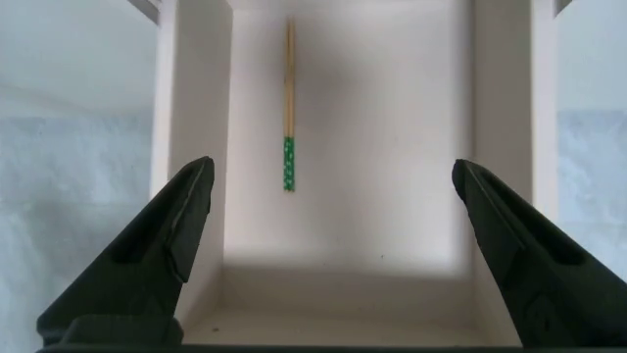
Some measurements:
What's the distance from my viewpoint to pixel (521, 126)? Roughly is fine. Tell me briefly.
Somewhere near 0.28 m.
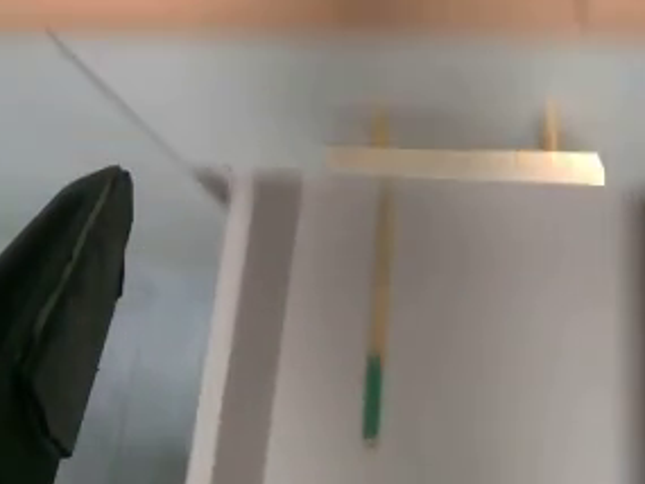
What's the distance from my viewpoint to pixel (164, 39)? Roughly is fine. Tell me briefly.
Somewhere near 0.30 m.
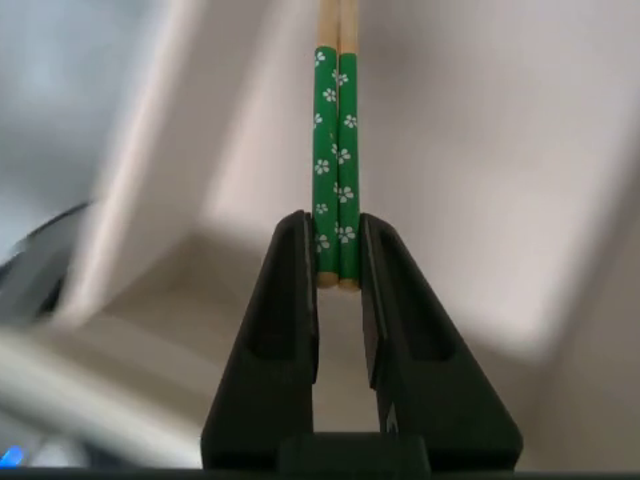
What's the distance from my viewpoint to pixel (535, 307)? Roughly is fine. Tell me briefly.
Somewhere near 0.37 m.
